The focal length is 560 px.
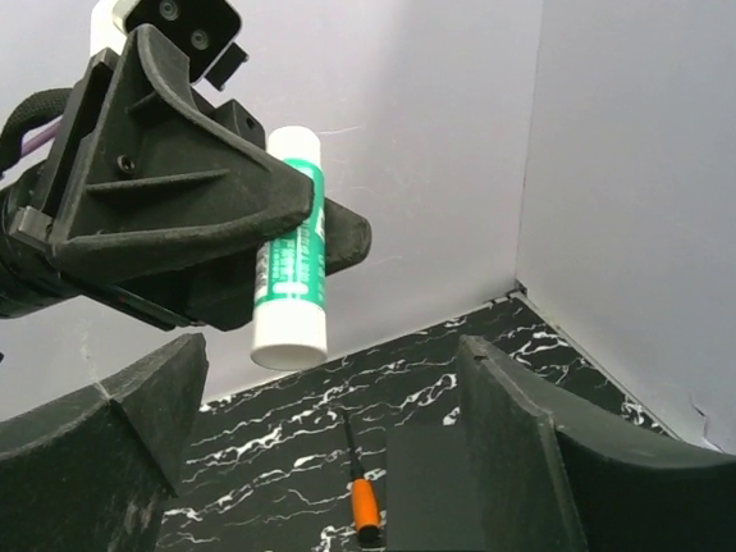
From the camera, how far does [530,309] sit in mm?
885

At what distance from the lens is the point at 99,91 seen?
0.205 meters

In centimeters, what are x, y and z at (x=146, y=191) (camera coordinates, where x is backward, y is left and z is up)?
(-17.1, 6.9, 2.6)

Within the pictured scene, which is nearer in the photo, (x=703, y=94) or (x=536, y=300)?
(x=703, y=94)

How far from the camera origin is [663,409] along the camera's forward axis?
2.291 feet

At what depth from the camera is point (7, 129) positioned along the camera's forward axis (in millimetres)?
229

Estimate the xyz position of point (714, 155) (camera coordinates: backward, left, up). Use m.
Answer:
(-0.569, -0.353, 0.122)

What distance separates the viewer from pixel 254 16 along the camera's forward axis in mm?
580

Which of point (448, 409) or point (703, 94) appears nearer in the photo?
point (703, 94)

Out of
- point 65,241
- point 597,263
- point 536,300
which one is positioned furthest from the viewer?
point 536,300

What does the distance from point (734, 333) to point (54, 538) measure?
2.248 feet

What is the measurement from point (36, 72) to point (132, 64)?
419 mm

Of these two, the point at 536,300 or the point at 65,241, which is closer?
the point at 65,241

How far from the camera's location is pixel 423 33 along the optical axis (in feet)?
2.186

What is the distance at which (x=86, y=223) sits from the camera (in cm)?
16.9

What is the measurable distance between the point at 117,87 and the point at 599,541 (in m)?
0.196

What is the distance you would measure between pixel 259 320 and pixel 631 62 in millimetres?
630

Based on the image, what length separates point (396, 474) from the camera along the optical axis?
62.4 cm

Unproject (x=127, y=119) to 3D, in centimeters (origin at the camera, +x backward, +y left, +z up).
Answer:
(-19.1, 8.4, 5.4)

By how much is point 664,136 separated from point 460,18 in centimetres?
27.4

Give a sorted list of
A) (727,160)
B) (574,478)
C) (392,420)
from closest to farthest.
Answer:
(574,478)
(727,160)
(392,420)

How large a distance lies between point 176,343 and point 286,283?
0.032 meters

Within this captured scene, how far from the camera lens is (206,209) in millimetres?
162
